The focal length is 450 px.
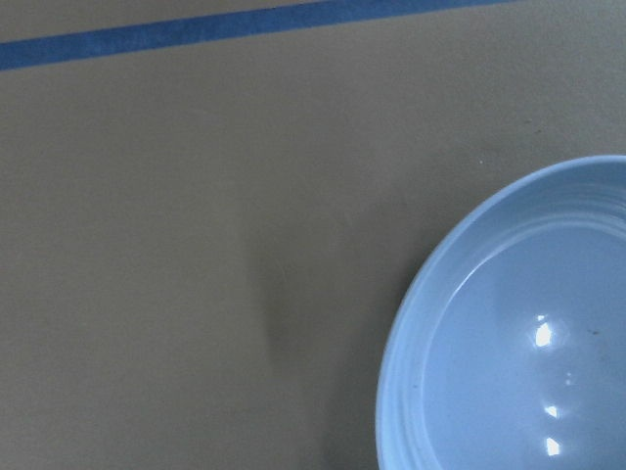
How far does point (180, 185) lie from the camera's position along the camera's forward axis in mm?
176

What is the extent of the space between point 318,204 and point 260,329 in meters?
0.056

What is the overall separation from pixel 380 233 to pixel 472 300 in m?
0.047

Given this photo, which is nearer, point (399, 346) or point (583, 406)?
point (399, 346)

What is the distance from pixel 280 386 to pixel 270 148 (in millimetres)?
96

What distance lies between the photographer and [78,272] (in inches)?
6.72

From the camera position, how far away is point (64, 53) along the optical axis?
0.166m

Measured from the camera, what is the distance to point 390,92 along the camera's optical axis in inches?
7.39

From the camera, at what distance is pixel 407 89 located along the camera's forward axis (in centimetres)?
18.9

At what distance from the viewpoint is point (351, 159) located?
187 mm

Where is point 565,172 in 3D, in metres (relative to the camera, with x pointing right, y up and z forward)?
(0.098, 0.025, 0.177)

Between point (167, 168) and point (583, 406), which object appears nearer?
point (167, 168)

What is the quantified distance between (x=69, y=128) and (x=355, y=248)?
0.118m

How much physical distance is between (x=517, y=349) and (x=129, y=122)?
0.182m

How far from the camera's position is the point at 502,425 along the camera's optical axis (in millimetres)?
194

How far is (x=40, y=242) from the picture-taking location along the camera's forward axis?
0.168m

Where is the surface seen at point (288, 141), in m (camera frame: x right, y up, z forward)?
(-0.010, 0.038, 0.182)

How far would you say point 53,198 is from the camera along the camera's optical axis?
0.168 m

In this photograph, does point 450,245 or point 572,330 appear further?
point 572,330

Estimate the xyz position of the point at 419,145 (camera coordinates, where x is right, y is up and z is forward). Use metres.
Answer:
(0.044, 0.039, 0.191)

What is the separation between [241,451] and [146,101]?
0.467ft
